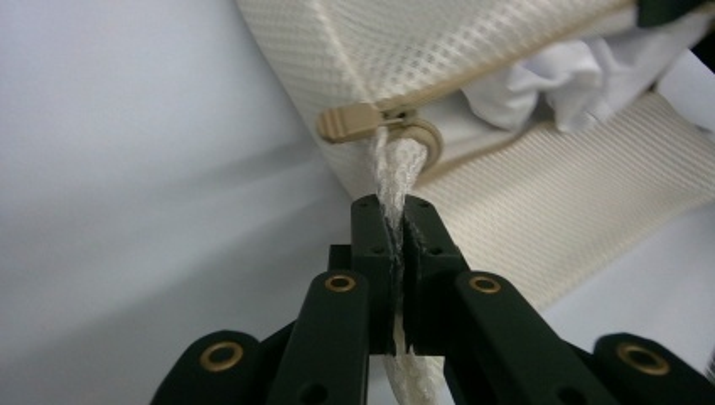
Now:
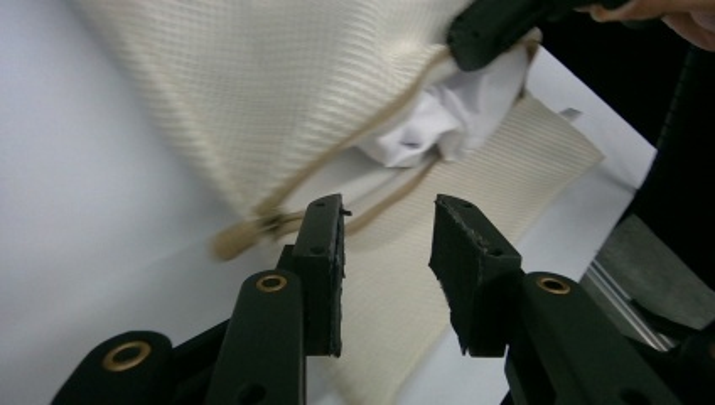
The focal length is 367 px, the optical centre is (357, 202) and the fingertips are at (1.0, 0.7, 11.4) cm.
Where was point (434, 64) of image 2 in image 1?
[615, 10]
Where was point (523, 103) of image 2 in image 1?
[653, 97]
